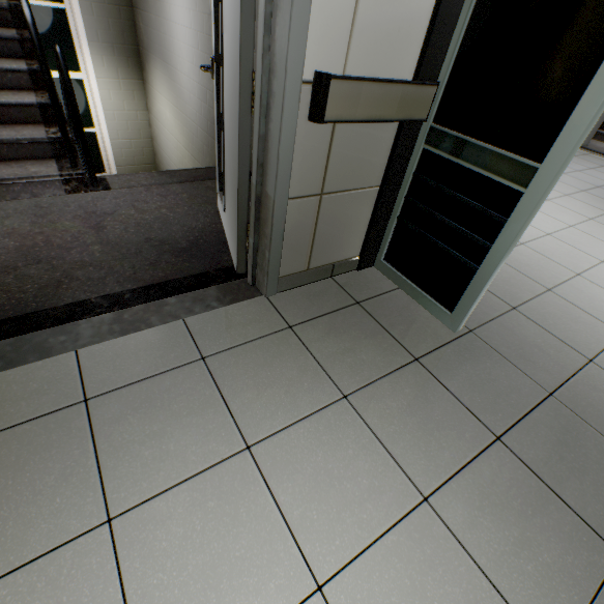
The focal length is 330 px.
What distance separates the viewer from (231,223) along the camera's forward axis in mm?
2112

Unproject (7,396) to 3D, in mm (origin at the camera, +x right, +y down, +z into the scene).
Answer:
(-1201, 385, 1334)

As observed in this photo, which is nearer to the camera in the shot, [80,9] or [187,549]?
[187,549]

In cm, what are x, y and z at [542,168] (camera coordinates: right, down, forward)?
(102, -57, 142)

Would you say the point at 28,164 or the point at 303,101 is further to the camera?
the point at 28,164

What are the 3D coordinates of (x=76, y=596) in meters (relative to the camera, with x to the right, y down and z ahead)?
(-0.65, 0.84, 0.94)

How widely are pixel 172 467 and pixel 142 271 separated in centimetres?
124

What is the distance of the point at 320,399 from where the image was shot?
1.54 metres

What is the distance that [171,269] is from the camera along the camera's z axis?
2079 mm

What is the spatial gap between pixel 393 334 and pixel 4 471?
1.80m

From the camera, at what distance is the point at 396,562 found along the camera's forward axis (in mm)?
1111

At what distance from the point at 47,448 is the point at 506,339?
2.35m

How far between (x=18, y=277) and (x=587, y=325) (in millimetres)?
3557

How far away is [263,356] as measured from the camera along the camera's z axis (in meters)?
1.67

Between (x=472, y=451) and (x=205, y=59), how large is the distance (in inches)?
172

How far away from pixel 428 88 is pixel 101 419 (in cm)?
213

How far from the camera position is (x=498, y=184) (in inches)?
63.3

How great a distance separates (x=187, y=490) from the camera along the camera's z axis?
3.86 feet

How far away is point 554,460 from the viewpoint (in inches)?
58.1

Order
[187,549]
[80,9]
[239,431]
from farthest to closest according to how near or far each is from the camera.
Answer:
1. [80,9]
2. [239,431]
3. [187,549]

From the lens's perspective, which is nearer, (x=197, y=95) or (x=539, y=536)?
(x=539, y=536)

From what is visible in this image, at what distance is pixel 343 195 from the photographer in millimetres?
1870

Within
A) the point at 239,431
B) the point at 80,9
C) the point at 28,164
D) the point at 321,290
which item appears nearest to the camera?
the point at 239,431
